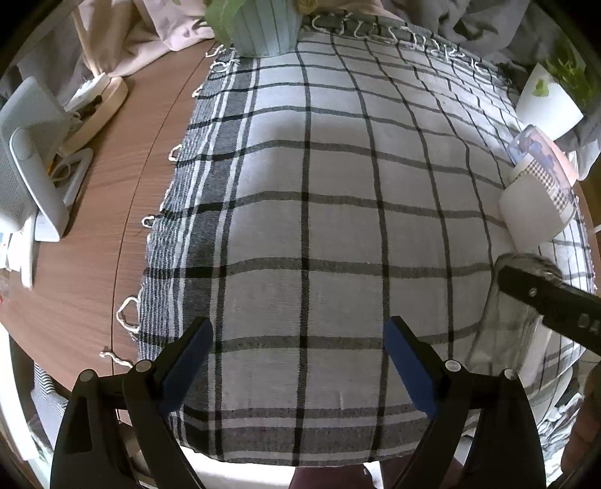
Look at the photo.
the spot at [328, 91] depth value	21cm
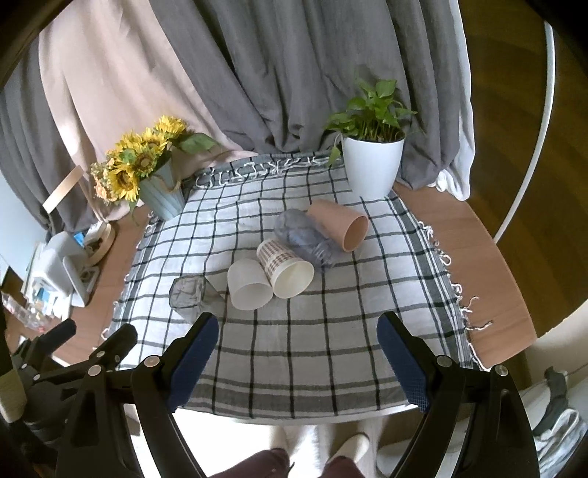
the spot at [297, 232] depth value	38cm
